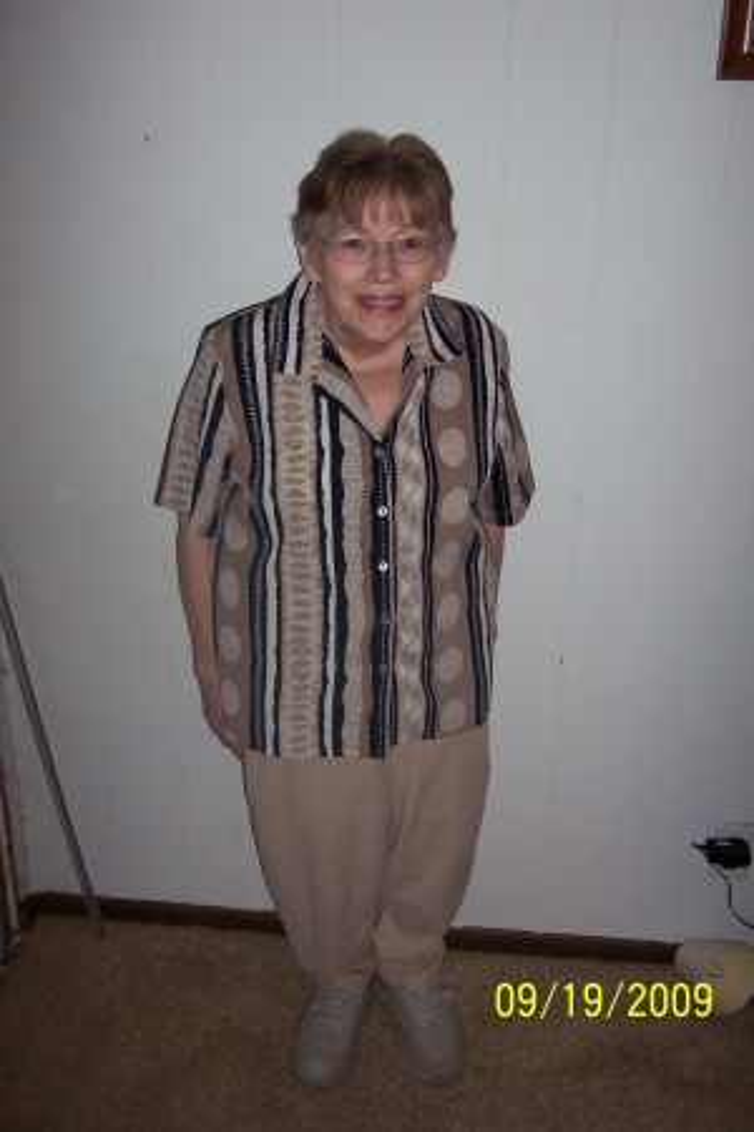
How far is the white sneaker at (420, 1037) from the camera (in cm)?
208.8
